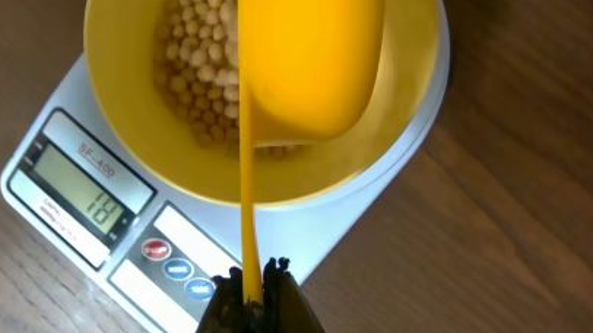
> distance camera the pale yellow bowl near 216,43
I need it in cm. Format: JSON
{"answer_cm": 19.2}
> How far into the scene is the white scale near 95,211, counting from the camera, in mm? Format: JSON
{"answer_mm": 228}
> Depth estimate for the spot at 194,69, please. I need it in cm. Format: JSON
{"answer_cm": 19.4}
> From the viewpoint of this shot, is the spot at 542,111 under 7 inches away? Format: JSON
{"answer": false}
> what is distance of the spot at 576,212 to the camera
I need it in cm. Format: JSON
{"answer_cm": 23.7}
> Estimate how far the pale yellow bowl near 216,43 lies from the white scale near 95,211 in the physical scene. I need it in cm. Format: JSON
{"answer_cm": 10.6}
